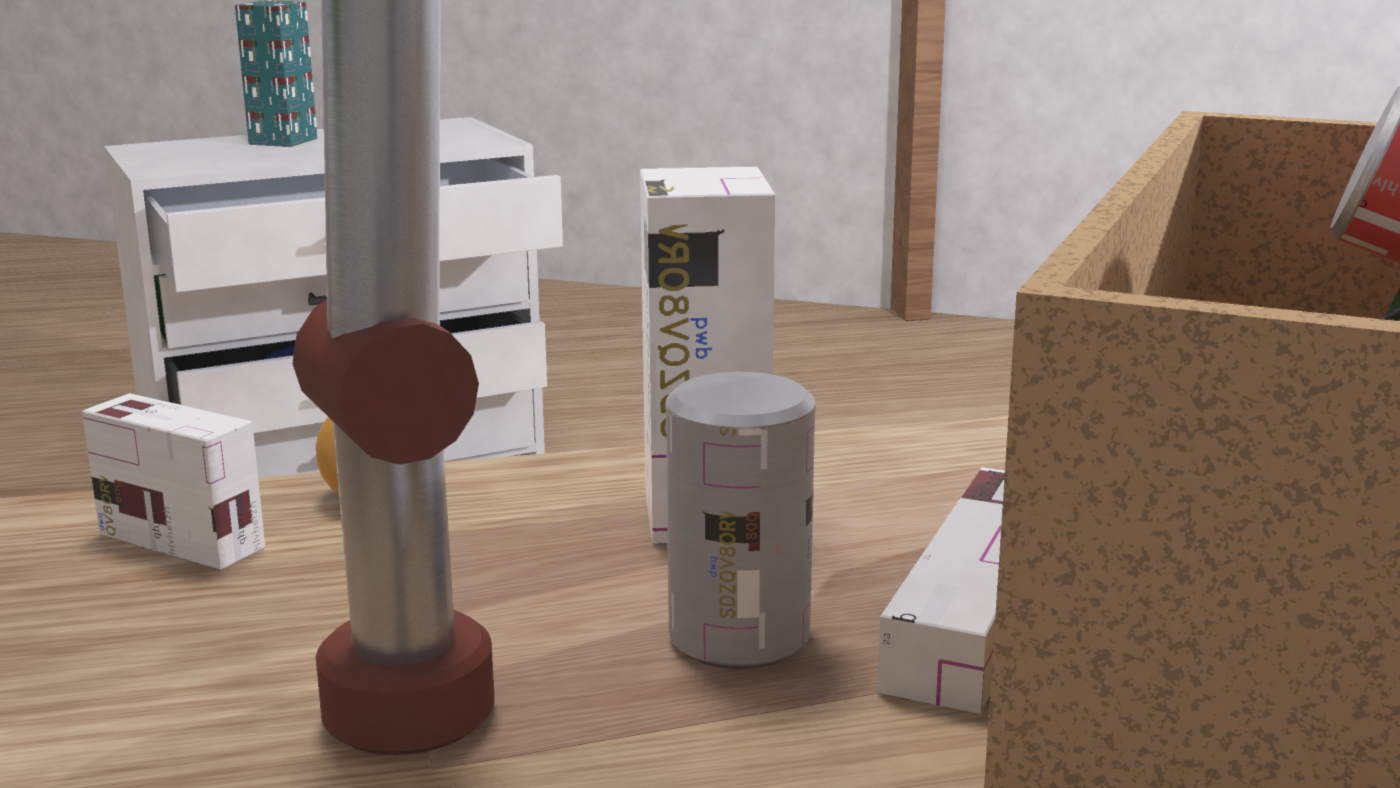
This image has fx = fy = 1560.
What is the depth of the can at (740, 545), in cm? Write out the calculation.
Physical span ≈ 13.2 cm
Opposite edges: (740, 372), (740, 668)
Apparent span = 668 - 372 = 296 px
Depth = focal length × physical span / apparent span = 1560 × 13.2 / 296 = 69.6 cm
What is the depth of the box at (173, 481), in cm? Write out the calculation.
Physical span ≈ 8.2 cm
Opposite edges: (165, 402), (182, 558)
Apparent span = √((182 - 165)² + (558 - 402)²) = 157 px
Depth = focal length × physical span / apparent span = 1560 × 8.2 / 157 = 81.5 cm
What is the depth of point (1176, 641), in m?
0.49
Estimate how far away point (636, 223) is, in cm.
365.4
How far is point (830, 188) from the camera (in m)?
3.48
